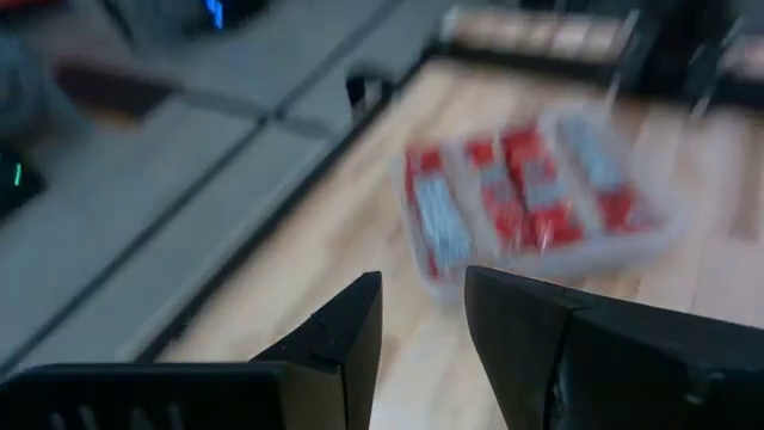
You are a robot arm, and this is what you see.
- fingertips to the packets at (524, 190): 0.323 metres
